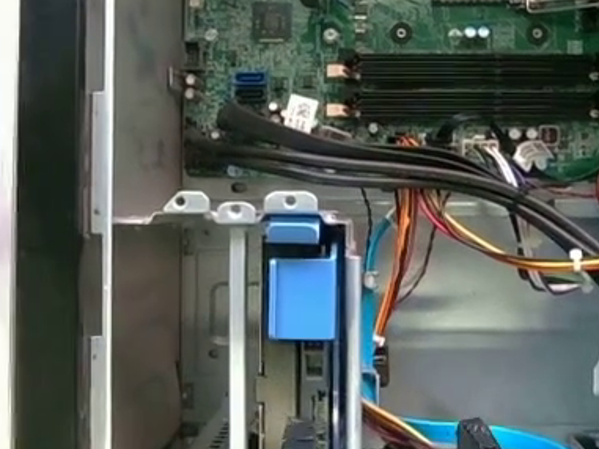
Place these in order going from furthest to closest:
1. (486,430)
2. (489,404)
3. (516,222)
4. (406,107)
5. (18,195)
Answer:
(489,404) > (406,107) > (516,222) > (18,195) > (486,430)

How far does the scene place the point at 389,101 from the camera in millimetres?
331

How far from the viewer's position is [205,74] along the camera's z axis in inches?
13.61

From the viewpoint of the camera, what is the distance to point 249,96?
1.113 ft

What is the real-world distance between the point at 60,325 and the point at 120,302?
0.077m

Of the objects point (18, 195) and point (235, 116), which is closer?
point (18, 195)

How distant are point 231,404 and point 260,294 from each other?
3.7 cm

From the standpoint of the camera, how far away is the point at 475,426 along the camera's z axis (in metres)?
0.143

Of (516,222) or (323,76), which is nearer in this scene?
(516,222)

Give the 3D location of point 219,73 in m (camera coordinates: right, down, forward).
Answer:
(-0.044, -0.084, 0.345)

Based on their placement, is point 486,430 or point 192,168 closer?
point 486,430

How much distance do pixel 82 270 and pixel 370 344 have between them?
5.28 inches

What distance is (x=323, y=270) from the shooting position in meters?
0.203

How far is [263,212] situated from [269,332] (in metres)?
0.038

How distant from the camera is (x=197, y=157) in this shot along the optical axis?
0.337 meters

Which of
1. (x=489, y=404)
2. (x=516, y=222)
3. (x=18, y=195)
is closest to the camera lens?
(x=18, y=195)

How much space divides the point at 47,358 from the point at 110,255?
0.116 feet

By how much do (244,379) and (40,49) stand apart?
0.122 metres

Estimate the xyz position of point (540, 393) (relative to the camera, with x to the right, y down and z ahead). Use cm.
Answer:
(13.8, 9.7, 34.9)

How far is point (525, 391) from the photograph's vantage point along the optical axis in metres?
0.350

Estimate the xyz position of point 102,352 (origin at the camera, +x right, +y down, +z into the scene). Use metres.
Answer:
(-0.061, 0.040, 0.201)

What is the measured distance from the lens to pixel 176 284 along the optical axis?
0.356 m

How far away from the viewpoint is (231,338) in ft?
0.689
